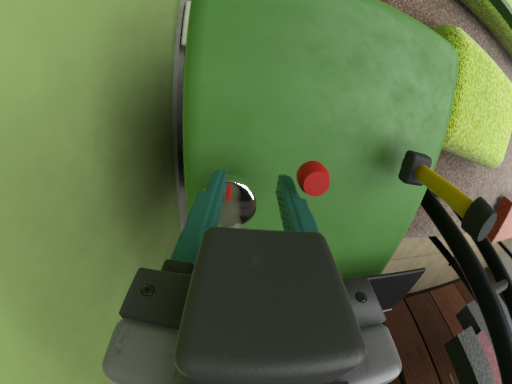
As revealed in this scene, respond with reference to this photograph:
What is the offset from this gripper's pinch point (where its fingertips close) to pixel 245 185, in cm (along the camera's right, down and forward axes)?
(-0.7, 0.2, 2.9)

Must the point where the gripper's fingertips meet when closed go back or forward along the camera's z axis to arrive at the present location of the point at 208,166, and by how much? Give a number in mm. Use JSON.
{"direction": "forward", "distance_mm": 75}

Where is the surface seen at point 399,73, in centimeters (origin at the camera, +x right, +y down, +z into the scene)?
(17.6, -14.5, 18.5)

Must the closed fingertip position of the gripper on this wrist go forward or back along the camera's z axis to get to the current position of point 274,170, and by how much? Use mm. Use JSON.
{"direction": "forward", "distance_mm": 80}

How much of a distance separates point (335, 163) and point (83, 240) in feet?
1.69

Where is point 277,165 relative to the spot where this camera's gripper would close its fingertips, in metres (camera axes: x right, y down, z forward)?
(0.029, -0.023, 0.076)

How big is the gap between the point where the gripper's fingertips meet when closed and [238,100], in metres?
0.10

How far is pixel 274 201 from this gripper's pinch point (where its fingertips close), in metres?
0.11

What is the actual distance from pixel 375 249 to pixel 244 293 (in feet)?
1.22

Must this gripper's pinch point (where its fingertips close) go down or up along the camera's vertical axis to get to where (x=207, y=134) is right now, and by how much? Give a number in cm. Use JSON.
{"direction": "up", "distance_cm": 5.6}

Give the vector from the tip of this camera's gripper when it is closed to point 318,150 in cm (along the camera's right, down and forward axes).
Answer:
(7.7, -4.1, 6.8)

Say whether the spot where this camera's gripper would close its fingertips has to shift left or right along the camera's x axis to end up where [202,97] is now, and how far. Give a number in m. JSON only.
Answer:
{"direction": "left", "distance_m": 0.054}

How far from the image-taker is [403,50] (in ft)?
0.56

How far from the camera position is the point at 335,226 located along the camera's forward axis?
0.959 ft

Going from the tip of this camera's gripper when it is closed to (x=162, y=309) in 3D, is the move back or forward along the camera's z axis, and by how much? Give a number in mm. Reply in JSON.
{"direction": "back", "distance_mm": 121}

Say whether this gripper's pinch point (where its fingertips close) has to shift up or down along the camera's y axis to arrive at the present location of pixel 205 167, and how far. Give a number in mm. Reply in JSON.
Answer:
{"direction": "up", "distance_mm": 21}

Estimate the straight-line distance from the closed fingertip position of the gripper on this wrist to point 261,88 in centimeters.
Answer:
10.6

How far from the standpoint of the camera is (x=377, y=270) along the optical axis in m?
0.35

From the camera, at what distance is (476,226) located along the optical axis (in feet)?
0.34

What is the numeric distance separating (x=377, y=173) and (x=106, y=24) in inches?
24.54
